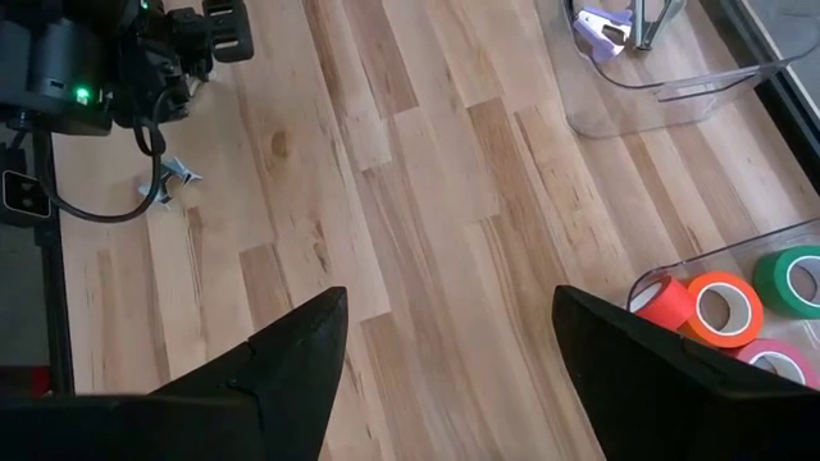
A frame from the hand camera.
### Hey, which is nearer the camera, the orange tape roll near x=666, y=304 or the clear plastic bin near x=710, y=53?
Going with the orange tape roll.

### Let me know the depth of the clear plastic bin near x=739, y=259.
Roughly 37.2 cm.

